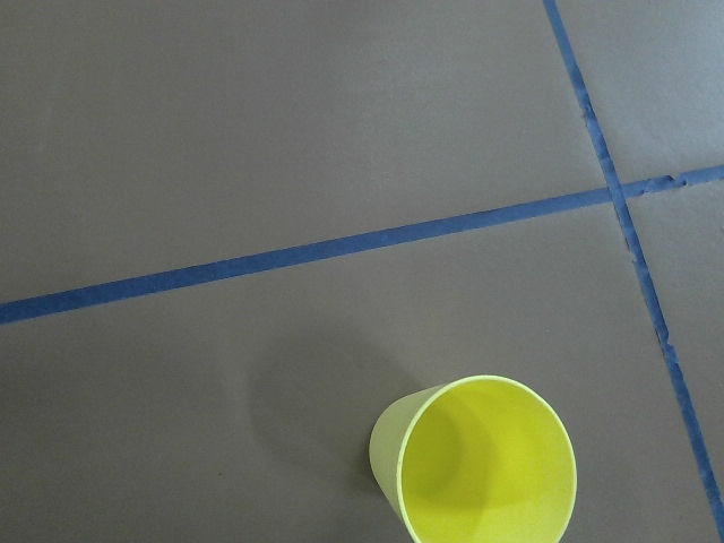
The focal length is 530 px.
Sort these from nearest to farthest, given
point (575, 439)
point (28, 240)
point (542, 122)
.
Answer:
1. point (28, 240)
2. point (575, 439)
3. point (542, 122)

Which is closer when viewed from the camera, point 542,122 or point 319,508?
point 319,508

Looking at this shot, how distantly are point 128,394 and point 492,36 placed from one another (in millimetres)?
303

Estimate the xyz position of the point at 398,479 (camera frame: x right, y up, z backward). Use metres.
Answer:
(0.013, -0.076, -0.195)

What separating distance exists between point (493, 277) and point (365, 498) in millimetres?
142

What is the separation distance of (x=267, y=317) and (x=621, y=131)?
0.265m

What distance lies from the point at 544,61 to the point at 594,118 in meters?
0.050

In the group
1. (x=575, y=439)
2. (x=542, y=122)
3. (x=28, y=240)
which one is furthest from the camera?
(x=542, y=122)

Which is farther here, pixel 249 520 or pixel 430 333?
pixel 430 333

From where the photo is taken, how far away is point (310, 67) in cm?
30.7

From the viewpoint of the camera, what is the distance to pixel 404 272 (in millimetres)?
298

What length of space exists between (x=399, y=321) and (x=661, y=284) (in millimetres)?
179

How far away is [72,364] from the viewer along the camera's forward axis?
9.83 inches

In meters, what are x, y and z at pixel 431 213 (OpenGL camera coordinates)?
(0.041, 0.036, -0.309)

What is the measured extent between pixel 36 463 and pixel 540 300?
0.904ft

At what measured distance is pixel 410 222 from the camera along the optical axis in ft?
1.000

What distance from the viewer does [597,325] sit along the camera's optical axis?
1.056 feet

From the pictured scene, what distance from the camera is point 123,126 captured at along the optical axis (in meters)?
0.275

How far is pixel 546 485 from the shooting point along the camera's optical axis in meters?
0.227

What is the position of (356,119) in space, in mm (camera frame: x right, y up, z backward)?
(-3, 91, -308)

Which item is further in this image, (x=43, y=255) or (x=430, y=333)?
(x=430, y=333)

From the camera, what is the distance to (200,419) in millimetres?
259

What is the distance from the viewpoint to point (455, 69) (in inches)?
13.01
